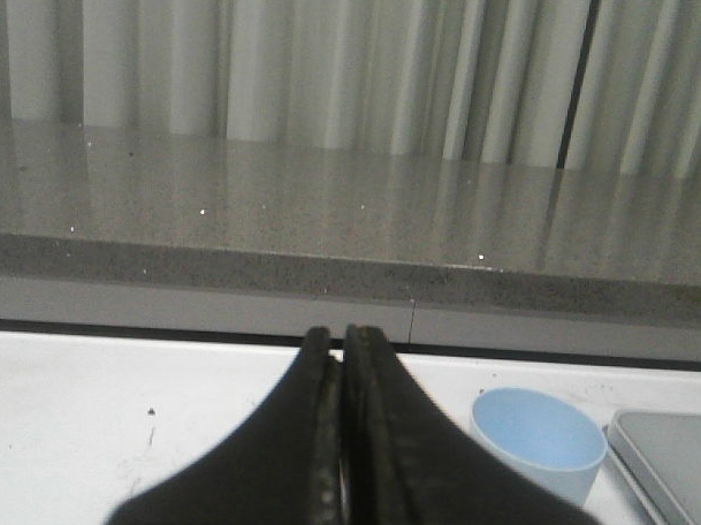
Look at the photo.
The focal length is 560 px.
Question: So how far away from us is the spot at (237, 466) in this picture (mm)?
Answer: 67 mm

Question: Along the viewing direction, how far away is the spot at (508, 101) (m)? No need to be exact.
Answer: 1.10 m

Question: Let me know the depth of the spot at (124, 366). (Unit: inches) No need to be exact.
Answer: 20 in

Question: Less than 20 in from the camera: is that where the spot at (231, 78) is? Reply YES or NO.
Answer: NO

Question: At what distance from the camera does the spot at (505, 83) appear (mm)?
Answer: 1087 mm

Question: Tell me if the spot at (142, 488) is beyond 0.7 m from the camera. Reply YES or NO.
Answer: NO

